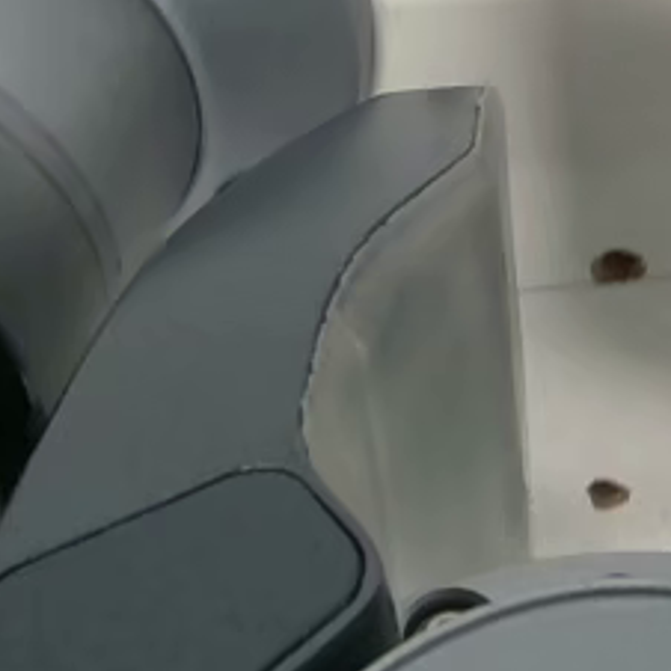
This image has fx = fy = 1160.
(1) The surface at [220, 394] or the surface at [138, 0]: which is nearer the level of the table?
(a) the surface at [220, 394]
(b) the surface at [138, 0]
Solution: (b)
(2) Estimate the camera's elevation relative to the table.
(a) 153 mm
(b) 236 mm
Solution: (a)
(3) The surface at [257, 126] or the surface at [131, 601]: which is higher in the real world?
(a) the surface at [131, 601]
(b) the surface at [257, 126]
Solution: (a)
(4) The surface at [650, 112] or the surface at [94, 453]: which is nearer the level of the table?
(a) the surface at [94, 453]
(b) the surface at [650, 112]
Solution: (b)
